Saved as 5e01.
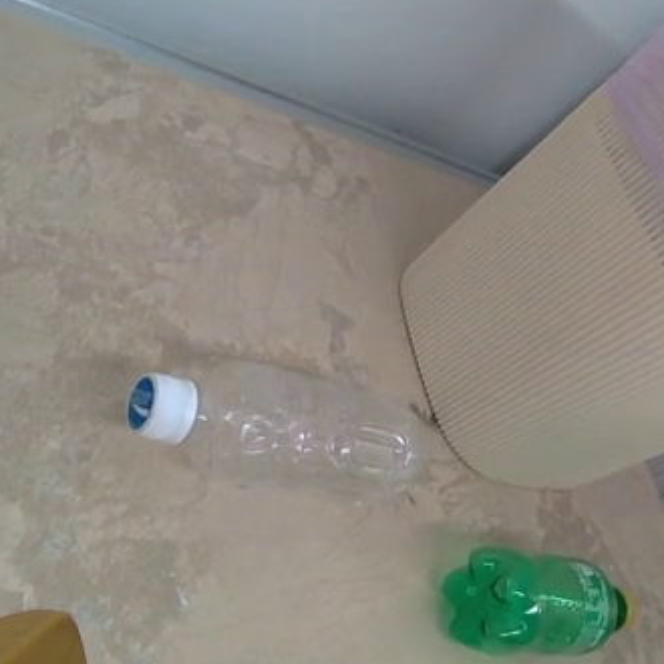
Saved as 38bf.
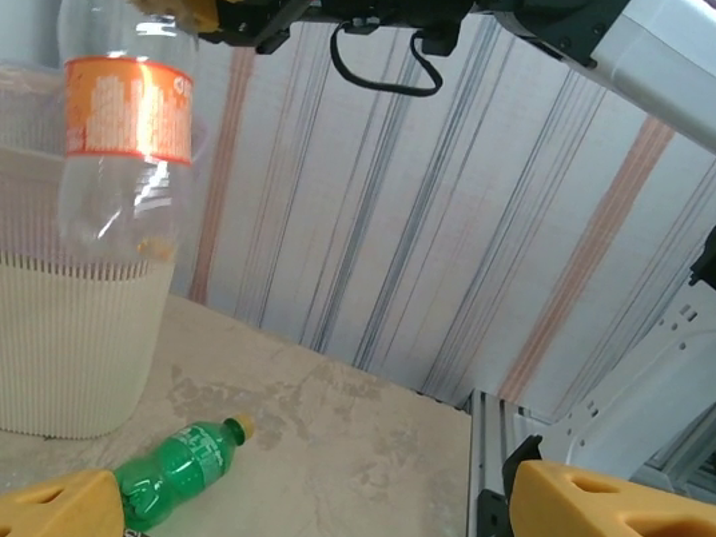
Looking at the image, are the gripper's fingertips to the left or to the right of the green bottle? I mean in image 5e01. left
